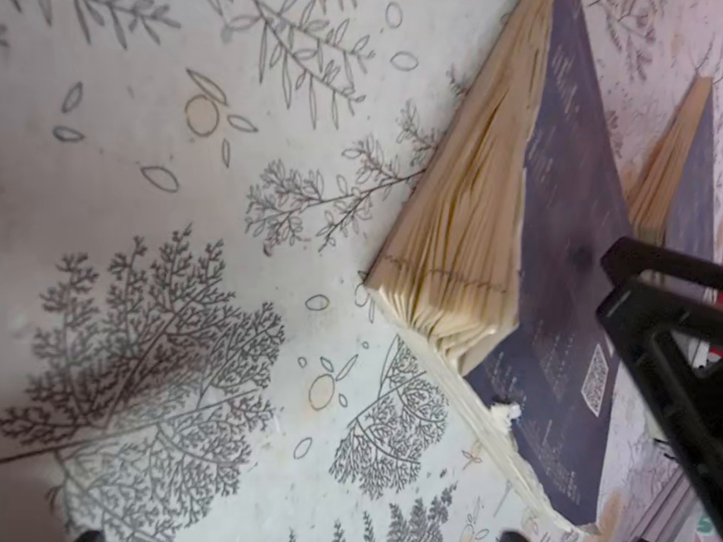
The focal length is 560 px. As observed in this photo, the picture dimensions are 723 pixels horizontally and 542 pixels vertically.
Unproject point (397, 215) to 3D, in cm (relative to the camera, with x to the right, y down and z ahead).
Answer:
(0.9, -1.4, 15.5)

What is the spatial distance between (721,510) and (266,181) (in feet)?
0.480

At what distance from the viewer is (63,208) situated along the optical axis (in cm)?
8.6

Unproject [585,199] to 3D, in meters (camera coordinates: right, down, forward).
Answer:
(0.087, -0.027, 0.230)

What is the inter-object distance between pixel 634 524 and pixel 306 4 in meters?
0.438

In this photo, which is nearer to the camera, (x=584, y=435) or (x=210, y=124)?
(x=210, y=124)

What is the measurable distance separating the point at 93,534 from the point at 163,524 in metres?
0.026

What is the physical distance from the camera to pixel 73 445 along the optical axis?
0.094 m

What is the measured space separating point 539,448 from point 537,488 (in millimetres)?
20

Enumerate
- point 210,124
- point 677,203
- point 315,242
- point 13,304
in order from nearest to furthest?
point 13,304, point 210,124, point 315,242, point 677,203

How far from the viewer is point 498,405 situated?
189mm

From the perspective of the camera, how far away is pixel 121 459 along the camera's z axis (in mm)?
102

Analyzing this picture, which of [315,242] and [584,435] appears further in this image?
[584,435]

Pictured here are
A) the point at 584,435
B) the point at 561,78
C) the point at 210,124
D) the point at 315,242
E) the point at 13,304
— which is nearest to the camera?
the point at 13,304

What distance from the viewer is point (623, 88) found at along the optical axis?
0.269m

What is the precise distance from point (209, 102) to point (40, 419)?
2.37 inches

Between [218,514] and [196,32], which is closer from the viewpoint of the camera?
[196,32]

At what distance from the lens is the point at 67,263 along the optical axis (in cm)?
8.8

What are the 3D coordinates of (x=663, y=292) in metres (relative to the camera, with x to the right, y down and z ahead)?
(0.083, 0.005, 0.166)

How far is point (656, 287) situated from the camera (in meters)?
0.167

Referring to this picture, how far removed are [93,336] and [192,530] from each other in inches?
1.94

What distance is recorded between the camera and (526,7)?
0.589ft

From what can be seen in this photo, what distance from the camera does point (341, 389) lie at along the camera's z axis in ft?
0.487
